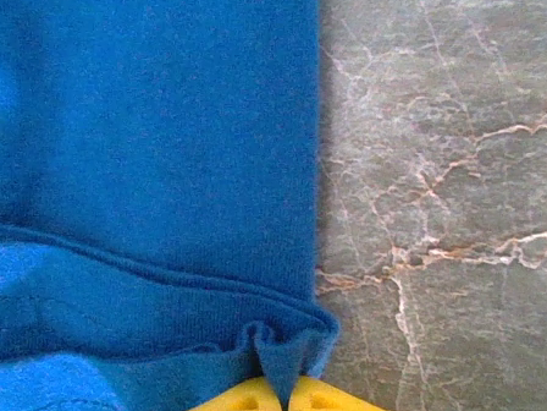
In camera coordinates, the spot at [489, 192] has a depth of 8 cm.
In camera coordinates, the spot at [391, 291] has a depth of 9 cm.
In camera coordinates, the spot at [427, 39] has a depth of 8 cm.
